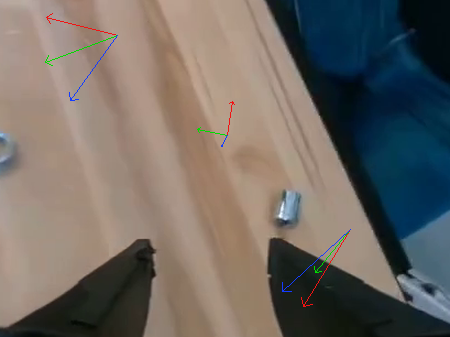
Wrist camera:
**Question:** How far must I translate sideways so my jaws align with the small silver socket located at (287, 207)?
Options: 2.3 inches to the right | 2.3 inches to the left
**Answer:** 2.3 inches to the right

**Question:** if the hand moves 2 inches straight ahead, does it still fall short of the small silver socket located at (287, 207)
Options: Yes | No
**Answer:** Yes

